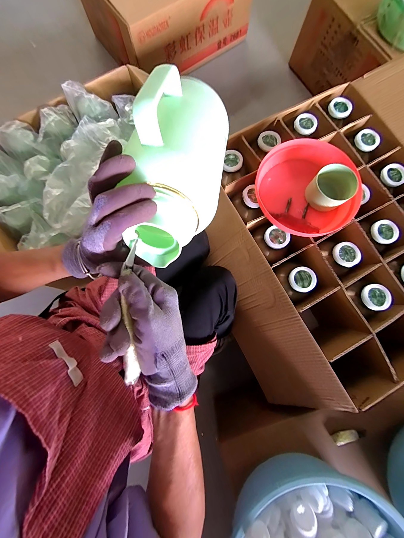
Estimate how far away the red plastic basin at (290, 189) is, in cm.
47.9
